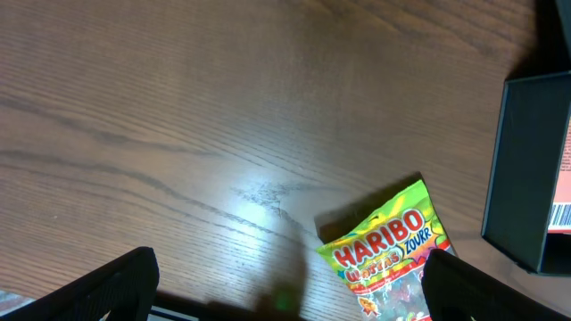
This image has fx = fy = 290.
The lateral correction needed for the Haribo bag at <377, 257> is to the right.
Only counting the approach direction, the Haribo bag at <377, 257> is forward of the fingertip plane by 17.3 centimeters.
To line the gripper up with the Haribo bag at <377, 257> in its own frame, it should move 10.2 centimeters to the right and 16.7 centimeters down.
